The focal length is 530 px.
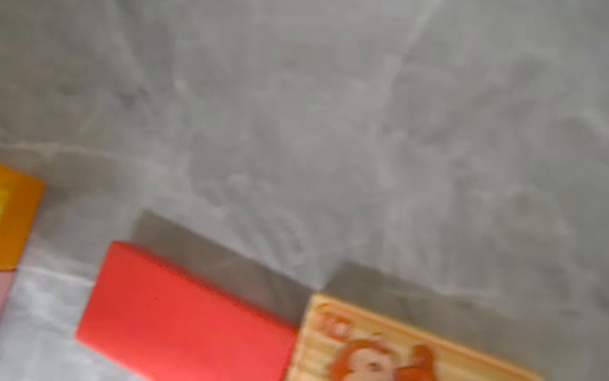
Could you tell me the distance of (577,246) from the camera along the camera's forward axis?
146 mm

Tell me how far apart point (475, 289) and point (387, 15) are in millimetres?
78

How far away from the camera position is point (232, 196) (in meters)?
0.161

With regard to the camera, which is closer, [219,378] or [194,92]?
[219,378]

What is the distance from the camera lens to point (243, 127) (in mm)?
164

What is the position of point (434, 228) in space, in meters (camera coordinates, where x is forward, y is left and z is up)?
(0.151, -0.036, -0.011)

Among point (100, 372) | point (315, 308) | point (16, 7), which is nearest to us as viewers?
point (315, 308)

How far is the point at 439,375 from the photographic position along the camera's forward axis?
13.1cm

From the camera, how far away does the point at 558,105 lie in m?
0.152

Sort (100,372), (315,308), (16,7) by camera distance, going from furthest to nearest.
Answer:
(16,7) → (100,372) → (315,308)

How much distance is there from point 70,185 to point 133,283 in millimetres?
44

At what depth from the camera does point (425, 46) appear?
16.0 centimetres

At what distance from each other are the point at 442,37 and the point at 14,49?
13.8 centimetres

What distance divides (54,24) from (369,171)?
4.47 inches

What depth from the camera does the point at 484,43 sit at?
158 millimetres

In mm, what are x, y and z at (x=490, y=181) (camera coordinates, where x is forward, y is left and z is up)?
(151, -51, 1)

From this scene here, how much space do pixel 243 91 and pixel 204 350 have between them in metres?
0.073

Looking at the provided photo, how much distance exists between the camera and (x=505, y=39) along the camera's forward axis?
0.515 ft

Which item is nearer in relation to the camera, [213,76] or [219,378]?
[219,378]

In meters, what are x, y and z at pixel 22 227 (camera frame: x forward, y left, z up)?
(0.164, 0.090, -0.011)

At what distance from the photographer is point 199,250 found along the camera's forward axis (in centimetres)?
16.0

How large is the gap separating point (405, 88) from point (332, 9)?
3.1cm

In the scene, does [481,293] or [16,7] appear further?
[16,7]
